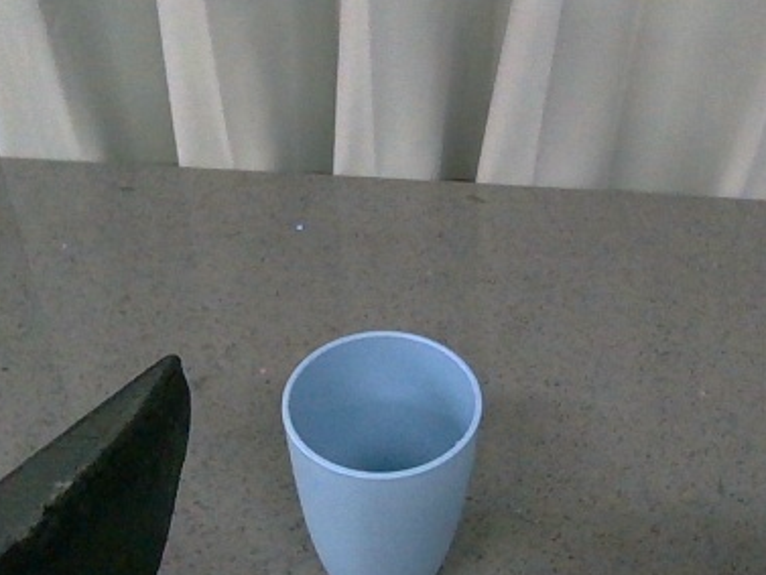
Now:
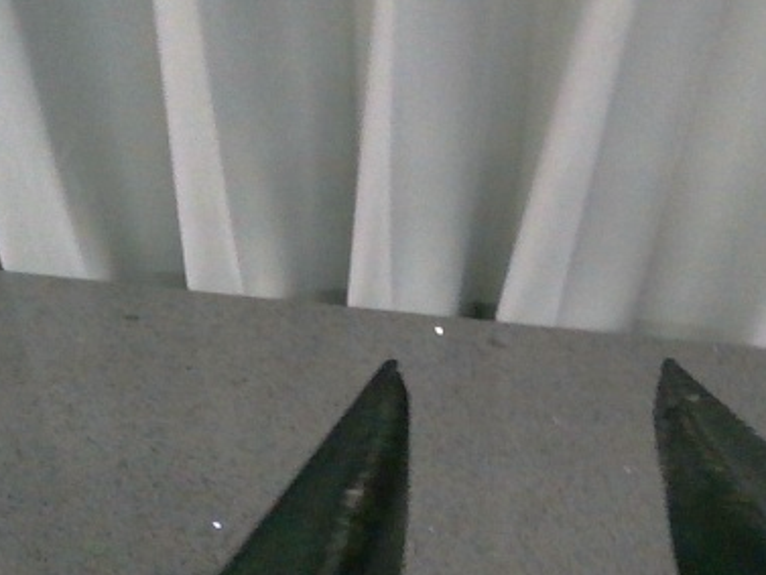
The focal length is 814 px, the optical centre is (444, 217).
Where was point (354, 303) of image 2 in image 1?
[340, 172]
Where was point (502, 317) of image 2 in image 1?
[482, 177]
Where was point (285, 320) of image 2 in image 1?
[275, 188]
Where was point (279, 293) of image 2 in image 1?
[268, 166]
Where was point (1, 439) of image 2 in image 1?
[8, 285]
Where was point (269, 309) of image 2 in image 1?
[258, 179]
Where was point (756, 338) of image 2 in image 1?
[723, 187]
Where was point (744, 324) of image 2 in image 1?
[711, 174]
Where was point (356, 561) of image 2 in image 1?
on the gripper
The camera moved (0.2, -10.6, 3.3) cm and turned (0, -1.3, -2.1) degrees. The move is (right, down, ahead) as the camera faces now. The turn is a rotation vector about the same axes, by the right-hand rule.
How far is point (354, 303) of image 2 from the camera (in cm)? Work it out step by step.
Same point in image 1: (340, 172)
Lens distortion: small
With the camera's turn undone = (340, 172) rotated by (0, 1.3, 2.1) degrees = (360, 169)
Disparity in y = 169 - 303 = -134 px
Pixels from centre = 169 - 217 = -48 px
Depth = (focal length * move down - pixels from centre * move ahead) / disparity = (814 * (-10.6) - (-48) * 3.3) / (-134) = (-8628.4 - (-158.4)) / (-134) = -8470 / (-134) = 63.2 cm
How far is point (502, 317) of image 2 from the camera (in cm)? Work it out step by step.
Same point in image 1: (482, 177)
Lens distortion: small
With the camera's turn undone = (482, 177) rotated by (0, 1.3, 2.1) degrees = (502, 179)
Disparity in y = 179 - 317 = -138 px
Pixels from centre = 179 - 217 = -38 px
Depth = (focal length * move down - pixels from centre * move ahead) / disparity = (814 * (-10.6) - (-38) * 3.3) / (-138) = (-8628.4 - (-125.4)) / (-138) = -8503 / (-138) = 61.6 cm
